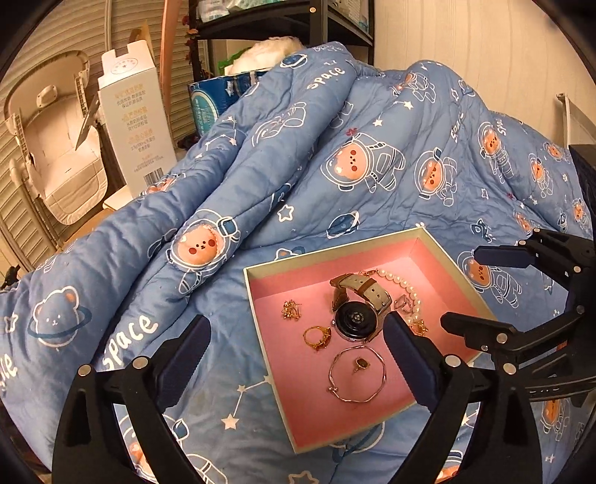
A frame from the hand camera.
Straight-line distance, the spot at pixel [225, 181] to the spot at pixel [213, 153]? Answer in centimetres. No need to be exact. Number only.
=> 7
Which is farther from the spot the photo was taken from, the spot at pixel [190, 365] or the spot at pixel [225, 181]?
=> spot at pixel [225, 181]
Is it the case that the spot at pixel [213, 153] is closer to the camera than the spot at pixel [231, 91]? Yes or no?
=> yes
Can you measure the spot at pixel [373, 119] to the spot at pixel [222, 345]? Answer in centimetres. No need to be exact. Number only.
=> 32
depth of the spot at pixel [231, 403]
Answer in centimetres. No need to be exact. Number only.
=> 15
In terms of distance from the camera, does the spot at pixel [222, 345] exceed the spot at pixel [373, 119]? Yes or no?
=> no
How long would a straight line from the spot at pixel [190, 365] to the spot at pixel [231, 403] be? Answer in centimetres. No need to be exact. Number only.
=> 9
